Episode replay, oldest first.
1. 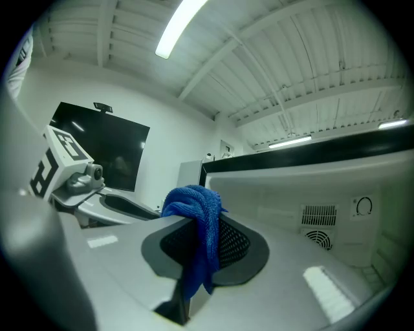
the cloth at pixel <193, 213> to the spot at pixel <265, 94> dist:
2.27 m
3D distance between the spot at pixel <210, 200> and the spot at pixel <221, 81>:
2.04 m
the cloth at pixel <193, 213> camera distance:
0.09 m
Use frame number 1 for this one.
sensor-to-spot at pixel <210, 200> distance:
0.09 m
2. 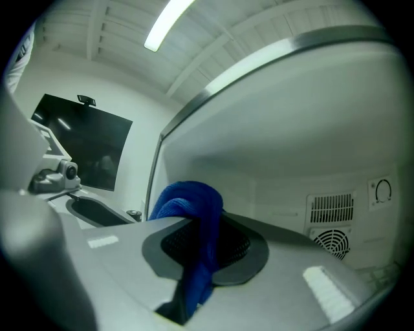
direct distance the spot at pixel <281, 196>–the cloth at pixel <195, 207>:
0.18 m
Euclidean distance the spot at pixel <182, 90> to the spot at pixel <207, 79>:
0.57 m
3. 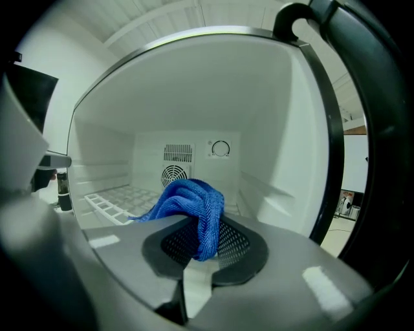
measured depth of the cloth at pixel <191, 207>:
0.08 m
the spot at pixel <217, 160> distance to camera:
0.25 m
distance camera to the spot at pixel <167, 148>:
0.28 m
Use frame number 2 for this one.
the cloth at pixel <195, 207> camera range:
0.09 m
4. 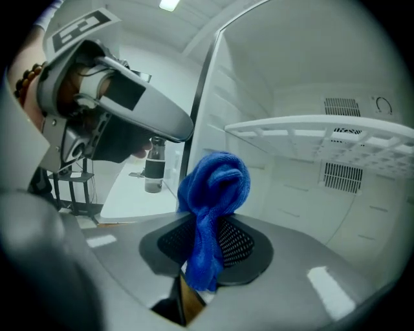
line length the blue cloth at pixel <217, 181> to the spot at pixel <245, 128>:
0.07 m
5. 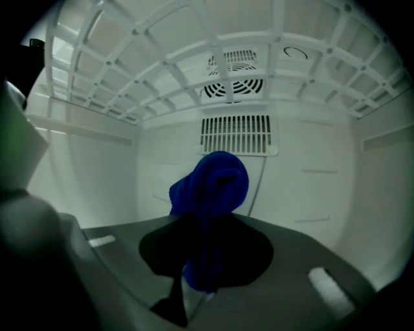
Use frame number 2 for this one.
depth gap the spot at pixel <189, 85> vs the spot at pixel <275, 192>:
1.42 m
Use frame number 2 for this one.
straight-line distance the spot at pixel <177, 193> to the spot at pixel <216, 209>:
0.04 m
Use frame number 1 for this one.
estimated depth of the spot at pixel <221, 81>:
1.45 m
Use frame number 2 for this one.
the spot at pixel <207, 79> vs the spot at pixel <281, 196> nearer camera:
The spot at pixel <281, 196>
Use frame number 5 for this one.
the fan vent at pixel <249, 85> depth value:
0.10 m
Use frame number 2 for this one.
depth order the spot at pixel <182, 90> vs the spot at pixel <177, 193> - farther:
The spot at pixel <182, 90>
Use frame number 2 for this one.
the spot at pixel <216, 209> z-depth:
0.09 m
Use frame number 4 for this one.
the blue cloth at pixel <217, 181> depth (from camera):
0.09 m
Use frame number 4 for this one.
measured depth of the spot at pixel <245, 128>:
0.10 m
